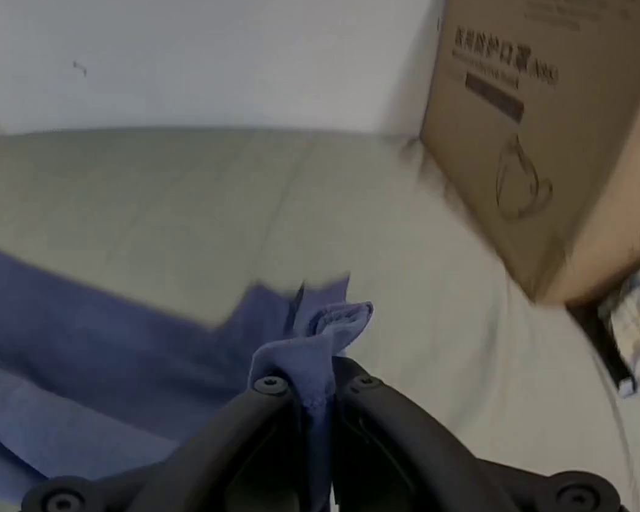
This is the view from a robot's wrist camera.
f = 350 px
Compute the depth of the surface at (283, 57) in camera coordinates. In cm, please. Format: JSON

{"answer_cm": 73.3}

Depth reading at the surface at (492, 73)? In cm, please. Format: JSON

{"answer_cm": 51.4}

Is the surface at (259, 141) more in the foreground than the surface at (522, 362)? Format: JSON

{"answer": false}

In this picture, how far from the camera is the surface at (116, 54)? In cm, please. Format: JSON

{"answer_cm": 67.6}

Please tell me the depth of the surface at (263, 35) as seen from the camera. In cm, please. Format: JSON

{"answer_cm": 69.2}

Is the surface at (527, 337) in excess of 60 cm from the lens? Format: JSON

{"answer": false}

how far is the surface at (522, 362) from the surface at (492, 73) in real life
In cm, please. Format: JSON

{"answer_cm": 48.3}

